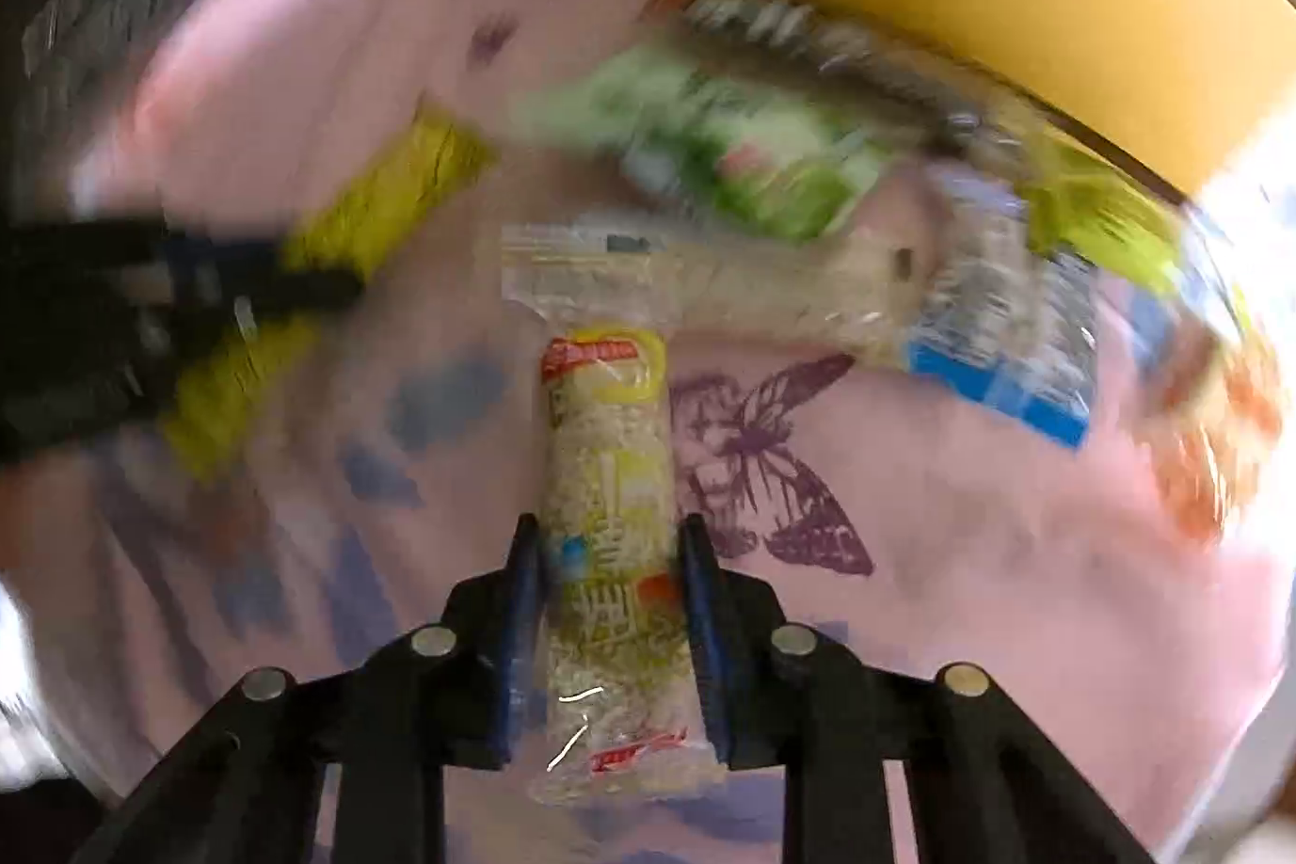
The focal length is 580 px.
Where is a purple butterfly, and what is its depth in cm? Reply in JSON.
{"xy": [740, 473], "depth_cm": 15.4}
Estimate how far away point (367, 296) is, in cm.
19.1
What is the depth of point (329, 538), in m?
0.167
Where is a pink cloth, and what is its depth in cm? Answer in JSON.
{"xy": [384, 477], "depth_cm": 17.0}
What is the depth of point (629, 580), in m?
0.113
